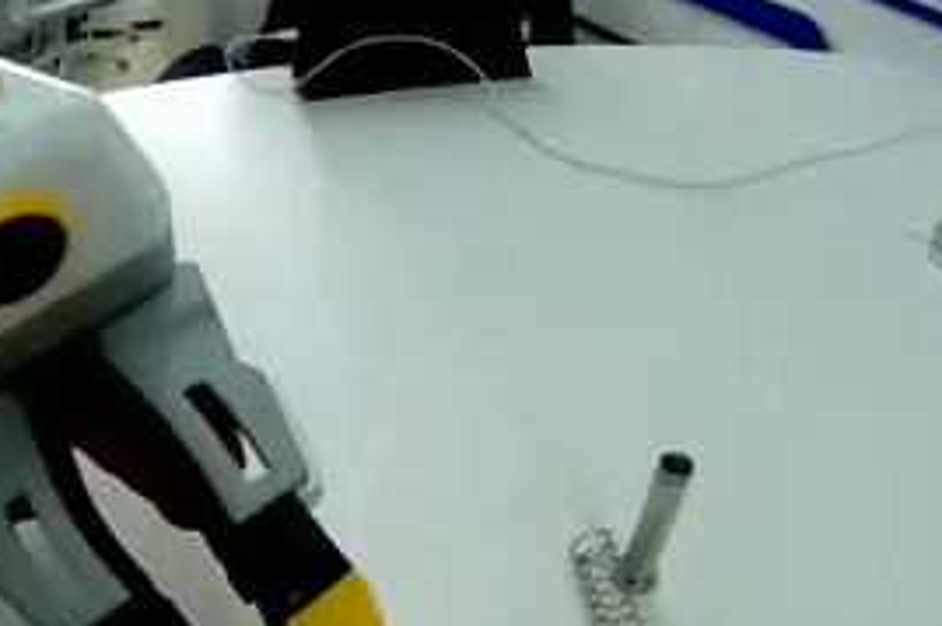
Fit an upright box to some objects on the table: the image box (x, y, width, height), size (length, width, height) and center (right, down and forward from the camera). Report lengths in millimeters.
metal rod: [616, 451, 77, 144]; [13, 12, 56]; [60, 70, 227] mm

